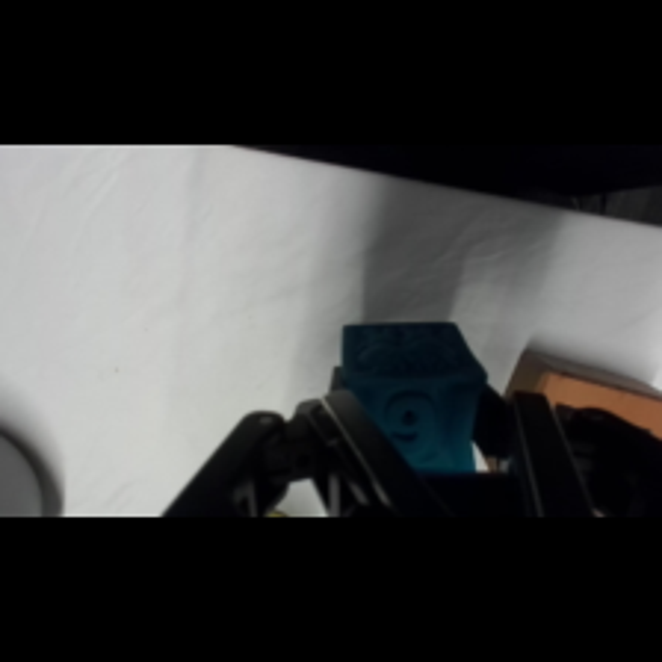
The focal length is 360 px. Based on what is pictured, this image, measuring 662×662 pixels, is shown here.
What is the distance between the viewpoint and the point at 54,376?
29.2 cm

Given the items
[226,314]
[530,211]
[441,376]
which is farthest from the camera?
[226,314]

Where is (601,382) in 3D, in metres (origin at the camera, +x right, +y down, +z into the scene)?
(0.162, 0.029, 0.216)

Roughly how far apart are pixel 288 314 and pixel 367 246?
0.244ft

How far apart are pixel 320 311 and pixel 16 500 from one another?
0.281 m

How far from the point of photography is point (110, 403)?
0.293 m

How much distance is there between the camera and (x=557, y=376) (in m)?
0.214

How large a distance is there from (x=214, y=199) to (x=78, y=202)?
3.97 inches

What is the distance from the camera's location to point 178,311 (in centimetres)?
26.8

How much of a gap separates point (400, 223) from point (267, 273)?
9.8 centimetres

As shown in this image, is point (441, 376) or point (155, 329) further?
point (155, 329)

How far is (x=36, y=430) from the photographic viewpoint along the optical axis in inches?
12.08

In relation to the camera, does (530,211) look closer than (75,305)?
Yes

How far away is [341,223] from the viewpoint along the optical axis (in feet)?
0.794

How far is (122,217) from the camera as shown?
0.837 ft

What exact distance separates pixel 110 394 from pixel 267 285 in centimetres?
16.2

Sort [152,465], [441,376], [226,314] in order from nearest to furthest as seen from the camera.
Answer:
[441,376] → [226,314] → [152,465]

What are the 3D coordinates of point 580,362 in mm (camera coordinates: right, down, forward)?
(172, 18, 248)

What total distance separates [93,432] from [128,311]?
0.115 metres

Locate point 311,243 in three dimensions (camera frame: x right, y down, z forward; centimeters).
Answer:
(-1.4, -6.4, 24.7)

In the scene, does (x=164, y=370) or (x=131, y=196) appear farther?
(x=164, y=370)

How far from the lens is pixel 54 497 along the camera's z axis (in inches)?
12.72

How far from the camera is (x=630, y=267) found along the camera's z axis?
0.231 m
